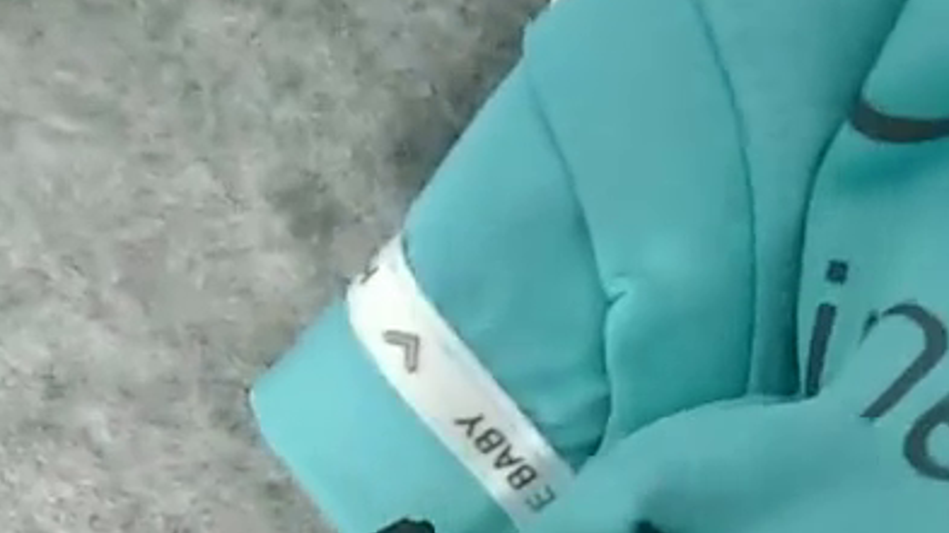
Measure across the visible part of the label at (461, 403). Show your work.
Real size ≈ 3.6 cm
Edge pixels: (366, 273), (540, 510)
Apparent size = √((540 - 366)² + (510 - 273)²) = 294 px
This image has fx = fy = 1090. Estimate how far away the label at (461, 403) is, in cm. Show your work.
Depth = focal length · real size / apparent size = 1090 · 3.6 / 294 = 13.3 cm
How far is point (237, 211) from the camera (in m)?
0.168
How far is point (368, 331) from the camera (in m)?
0.131
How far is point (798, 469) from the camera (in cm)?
11.7
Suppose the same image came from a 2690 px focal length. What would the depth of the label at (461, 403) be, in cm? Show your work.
Depth = focal length · real size / apparent size = 2690 · 3.6 / 294 = 32.9 cm
